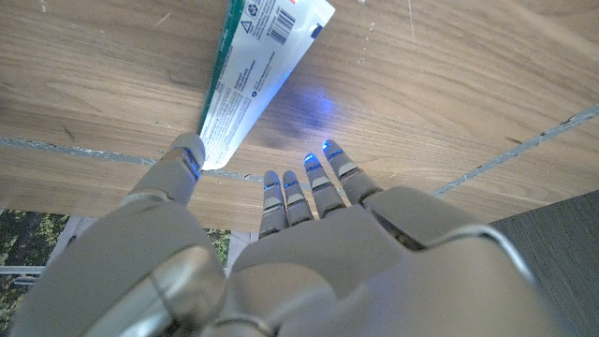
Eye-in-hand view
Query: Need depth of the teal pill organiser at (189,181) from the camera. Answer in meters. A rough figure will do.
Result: I can't answer that: there isn't a teal pill organiser in the photo.
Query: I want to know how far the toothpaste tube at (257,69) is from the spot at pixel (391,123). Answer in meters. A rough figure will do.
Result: 0.14 meters
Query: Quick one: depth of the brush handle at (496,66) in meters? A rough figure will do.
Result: The camera can't see the brush handle from here.
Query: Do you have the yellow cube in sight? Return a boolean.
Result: False
